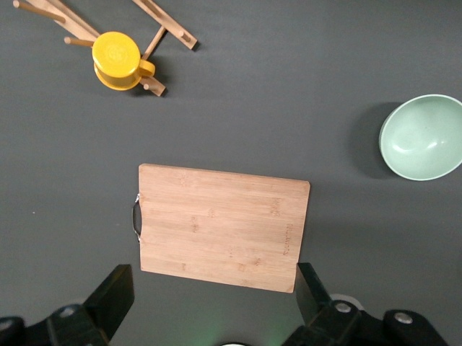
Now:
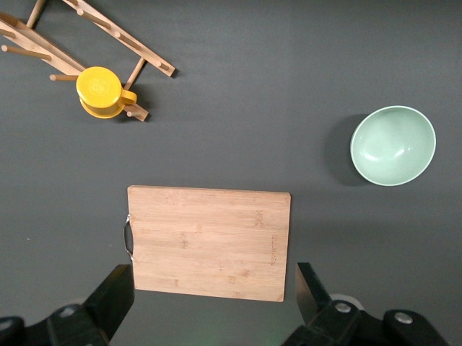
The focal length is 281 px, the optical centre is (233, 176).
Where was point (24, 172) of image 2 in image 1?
[32, 143]
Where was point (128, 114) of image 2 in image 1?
[145, 87]
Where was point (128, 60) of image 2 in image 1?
[147, 29]
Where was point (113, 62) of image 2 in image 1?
[131, 30]
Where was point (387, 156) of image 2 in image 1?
[417, 148]
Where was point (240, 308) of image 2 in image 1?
[248, 296]
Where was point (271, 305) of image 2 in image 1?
[279, 295]
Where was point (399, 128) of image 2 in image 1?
[434, 120]
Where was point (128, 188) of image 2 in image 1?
[140, 166]
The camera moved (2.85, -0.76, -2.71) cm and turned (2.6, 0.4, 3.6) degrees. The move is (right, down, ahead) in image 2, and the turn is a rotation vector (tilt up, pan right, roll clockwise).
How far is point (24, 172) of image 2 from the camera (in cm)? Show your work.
Same point in image 1: (32, 143)
Lens distortion: small
With the camera's turn undone = (32, 143) rotated by (-2.6, -0.4, -3.6) degrees = (28, 168)
Disparity in x = 28 - 24 = 4 px, too small to triangulate
Estimated depth ≈ 60.2 cm
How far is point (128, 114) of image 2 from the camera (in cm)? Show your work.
Same point in image 1: (145, 87)
Lens distortion: small
With the camera's turn undone = (145, 87) rotated by (-2.6, -0.4, -3.6) degrees = (139, 106)
Disparity in x = 139 - 128 = 11 px
Pixels from centre = 139 - 233 = -94 px
Depth = (focal length × move right - pixels from centre × move ahead) / disparity = (281 × 2.85 - (-94) × (-2.71)) / 11 = (800.85 - 254.74) / 11 = 546.11 / 11 = 49.6 cm
